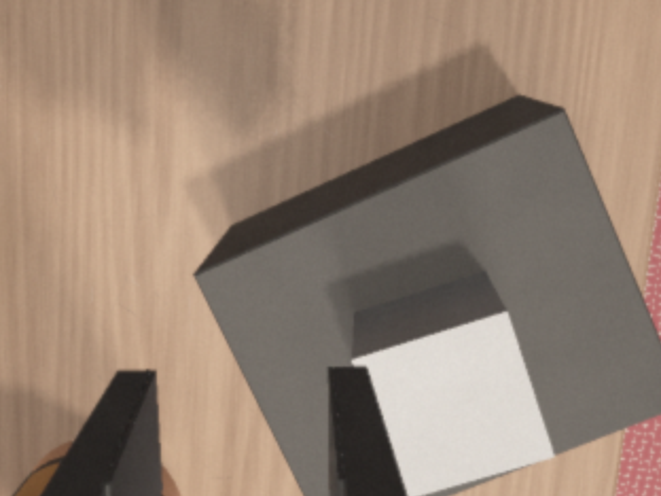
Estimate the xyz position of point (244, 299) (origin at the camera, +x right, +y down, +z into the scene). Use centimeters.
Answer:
(-2.5, 1.5, 25.6)

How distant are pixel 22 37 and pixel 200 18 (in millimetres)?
66

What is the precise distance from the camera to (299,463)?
0.875 ft

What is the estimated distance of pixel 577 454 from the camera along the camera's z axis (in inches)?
13.48

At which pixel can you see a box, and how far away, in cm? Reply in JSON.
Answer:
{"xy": [431, 236], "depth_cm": 25.0}

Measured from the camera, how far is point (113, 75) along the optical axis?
317mm

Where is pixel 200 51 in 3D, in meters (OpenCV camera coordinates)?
(-0.047, -0.071, 0.314)

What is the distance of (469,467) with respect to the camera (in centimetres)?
22.2

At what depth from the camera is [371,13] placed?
1.013ft

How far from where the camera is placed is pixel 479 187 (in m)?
0.246

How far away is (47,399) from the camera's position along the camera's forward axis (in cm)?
34.7

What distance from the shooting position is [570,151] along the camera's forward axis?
0.243 metres

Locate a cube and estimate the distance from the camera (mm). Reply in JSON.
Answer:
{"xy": [450, 384], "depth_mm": 217}
